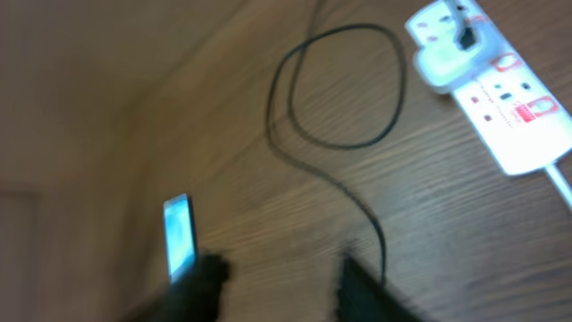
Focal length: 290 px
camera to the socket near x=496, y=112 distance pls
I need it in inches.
11.0 in

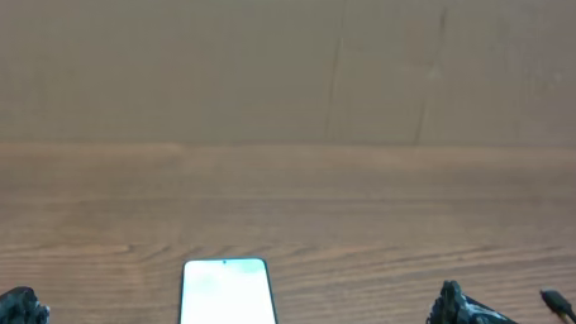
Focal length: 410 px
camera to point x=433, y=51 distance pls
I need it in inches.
24.3 in

